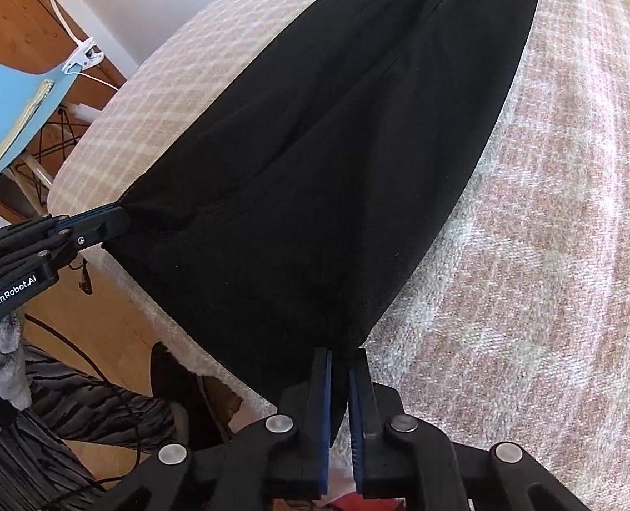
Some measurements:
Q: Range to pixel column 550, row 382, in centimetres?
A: The range from the camera to pixel column 550, row 382 is 10.2 centimetres.
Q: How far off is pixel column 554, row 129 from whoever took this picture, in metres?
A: The range from the camera to pixel column 554, row 129 is 0.143 metres.
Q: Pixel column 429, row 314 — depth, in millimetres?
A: Pixel column 429, row 314 lies at roughly 133 millimetres from the camera.
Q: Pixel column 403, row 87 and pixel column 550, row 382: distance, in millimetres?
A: A string stretched from pixel column 403, row 87 to pixel column 550, row 382 would measure 166 millimetres.
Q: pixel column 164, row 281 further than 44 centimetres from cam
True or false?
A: False.
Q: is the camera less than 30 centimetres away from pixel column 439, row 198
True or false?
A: True.
